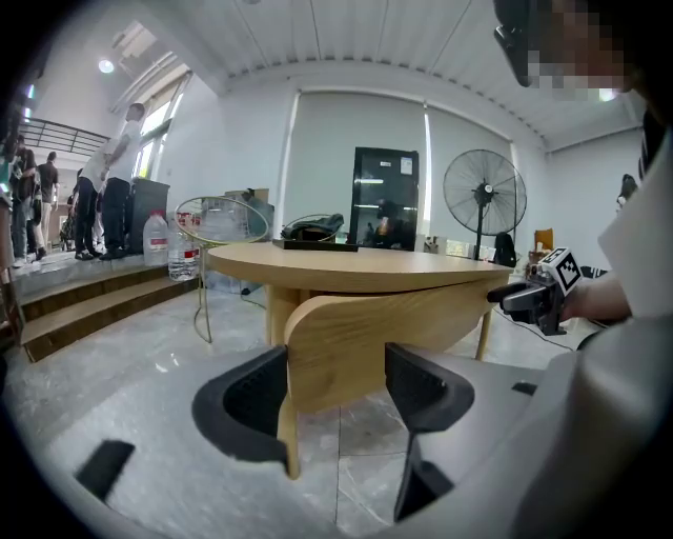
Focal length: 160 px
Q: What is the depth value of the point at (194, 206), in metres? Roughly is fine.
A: Estimated at 1.66 m.
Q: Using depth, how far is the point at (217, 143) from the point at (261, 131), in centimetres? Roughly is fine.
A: About 70 cm.
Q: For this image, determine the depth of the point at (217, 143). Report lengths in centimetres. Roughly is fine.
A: That's 152 cm.
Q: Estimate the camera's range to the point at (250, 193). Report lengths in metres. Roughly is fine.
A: Its depth is about 1.52 m.
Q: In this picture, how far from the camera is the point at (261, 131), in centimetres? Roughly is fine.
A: It's about 148 cm away.
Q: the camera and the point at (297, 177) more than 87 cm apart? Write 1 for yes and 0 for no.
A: 1
